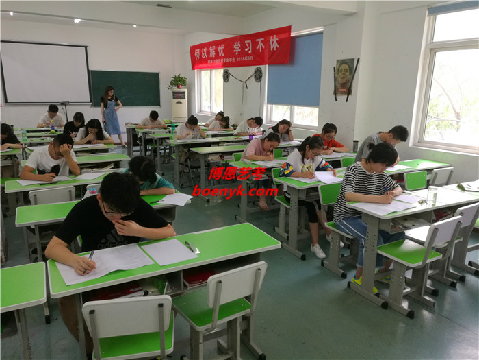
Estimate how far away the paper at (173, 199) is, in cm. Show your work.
Opposite edges: (157, 203), (193, 197)
True span ≈ 29.0 cm
Apparent span = √((193 - 157)² + (203 - 197)²) = 36 px
Focal length ≈ 370 px
Distance from the camera = focal length · true span / apparent span = 370 · 29.0 / 36 = 298.1 cm
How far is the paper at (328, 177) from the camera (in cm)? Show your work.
Opposite edges: (315, 178), (342, 178)
True span ≈ 26.8 cm
Apparent span = 342 - 315 = 27 px
Distance from the camera = focal length · true span / apparent span = 370 · 26.8 / 27 = 367.3 cm
